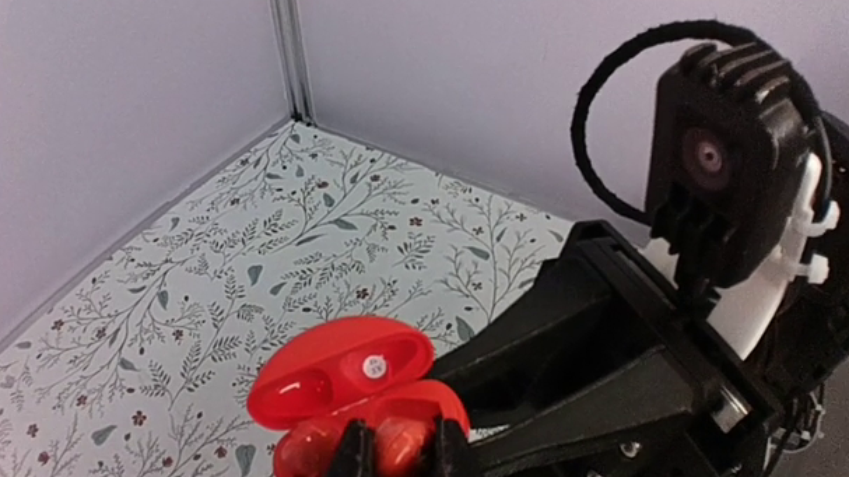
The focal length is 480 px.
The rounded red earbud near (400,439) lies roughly 5 millimetres from the fingertips.
